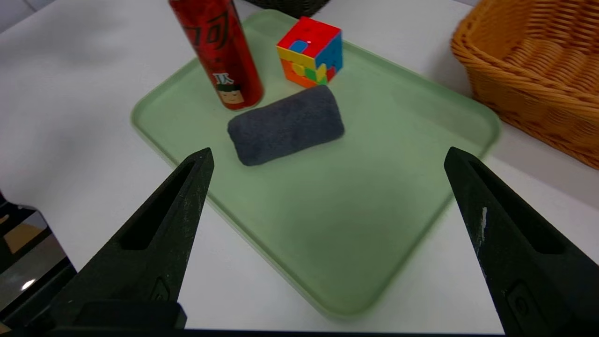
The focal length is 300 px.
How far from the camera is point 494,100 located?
1.014ft

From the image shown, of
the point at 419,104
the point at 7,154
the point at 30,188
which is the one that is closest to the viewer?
the point at 419,104

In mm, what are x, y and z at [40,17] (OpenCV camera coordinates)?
(-508, -297, 584)

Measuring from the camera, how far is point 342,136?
34.2cm

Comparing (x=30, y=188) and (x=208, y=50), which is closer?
(x=208, y=50)

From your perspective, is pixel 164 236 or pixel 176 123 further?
pixel 176 123

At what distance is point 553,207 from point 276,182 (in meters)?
0.262

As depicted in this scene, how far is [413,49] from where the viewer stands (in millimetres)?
394

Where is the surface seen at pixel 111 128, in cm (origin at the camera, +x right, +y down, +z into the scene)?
(-25.7, -5.6, 40.7)

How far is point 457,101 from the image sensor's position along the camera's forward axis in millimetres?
337

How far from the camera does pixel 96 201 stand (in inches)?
13.89

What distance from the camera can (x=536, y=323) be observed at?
67 mm

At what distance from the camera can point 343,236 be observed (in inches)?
11.32

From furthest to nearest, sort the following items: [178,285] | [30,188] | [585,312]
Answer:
[30,188] > [178,285] > [585,312]

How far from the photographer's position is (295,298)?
26.9cm

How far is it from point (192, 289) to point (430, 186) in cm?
25.0

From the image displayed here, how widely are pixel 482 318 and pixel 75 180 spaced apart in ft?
1.502

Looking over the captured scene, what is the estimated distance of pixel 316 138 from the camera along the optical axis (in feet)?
1.056

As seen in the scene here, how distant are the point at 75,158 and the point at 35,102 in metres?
0.159

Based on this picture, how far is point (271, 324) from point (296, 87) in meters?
0.272

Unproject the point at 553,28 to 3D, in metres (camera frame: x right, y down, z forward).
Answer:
(0.288, -0.162, 0.344)

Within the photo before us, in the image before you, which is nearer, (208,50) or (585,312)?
(585,312)

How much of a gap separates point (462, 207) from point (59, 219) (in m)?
0.418
